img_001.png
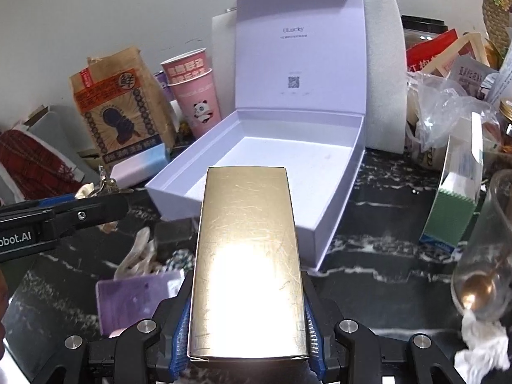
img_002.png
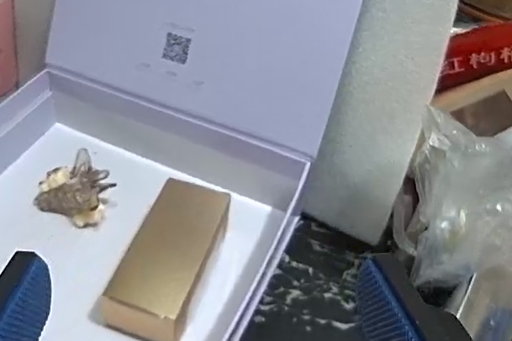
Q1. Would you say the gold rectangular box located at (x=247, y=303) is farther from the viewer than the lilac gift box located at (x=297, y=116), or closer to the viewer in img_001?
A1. Closer.

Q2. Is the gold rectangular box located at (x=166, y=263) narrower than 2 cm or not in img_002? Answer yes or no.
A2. No.

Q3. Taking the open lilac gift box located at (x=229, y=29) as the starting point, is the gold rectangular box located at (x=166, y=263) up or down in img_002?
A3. Down.

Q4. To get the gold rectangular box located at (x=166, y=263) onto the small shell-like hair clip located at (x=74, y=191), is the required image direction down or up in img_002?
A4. Up.

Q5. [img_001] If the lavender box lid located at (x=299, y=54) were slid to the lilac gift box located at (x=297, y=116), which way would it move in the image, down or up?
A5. Down.

